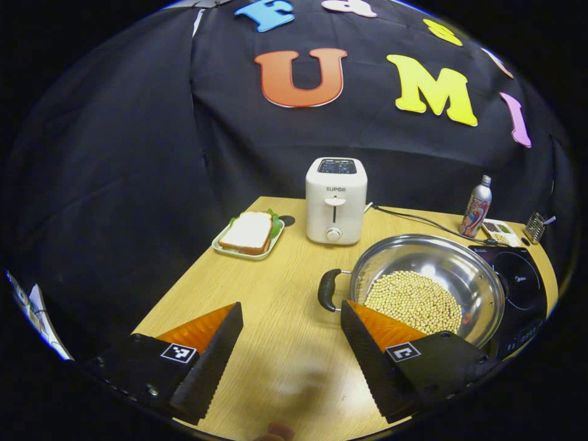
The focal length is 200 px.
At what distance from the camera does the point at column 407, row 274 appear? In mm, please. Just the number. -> 279
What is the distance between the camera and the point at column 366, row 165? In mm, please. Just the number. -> 584
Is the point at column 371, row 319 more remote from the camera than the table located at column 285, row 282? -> no
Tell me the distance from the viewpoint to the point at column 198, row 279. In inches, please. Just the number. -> 12.3
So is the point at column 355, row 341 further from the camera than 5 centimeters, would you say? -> yes
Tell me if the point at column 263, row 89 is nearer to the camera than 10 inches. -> no
